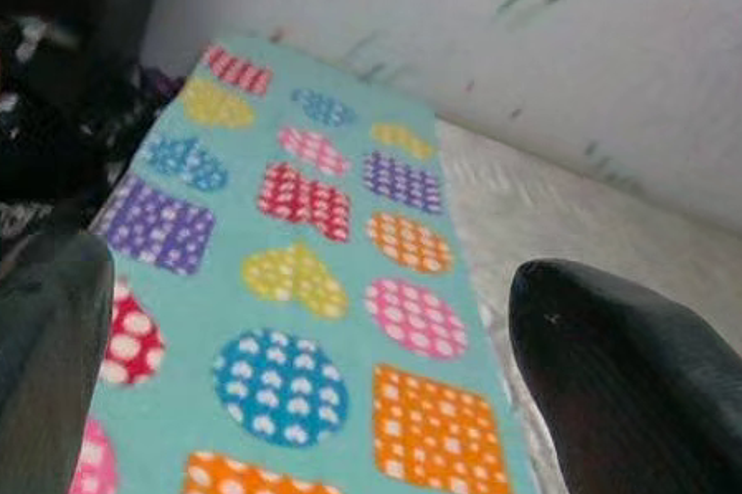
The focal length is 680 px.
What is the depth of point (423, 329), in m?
0.782
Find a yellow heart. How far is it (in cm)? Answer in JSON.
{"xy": [283, 275], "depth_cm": 76.8}
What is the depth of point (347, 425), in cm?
61.6
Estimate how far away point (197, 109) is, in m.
1.002
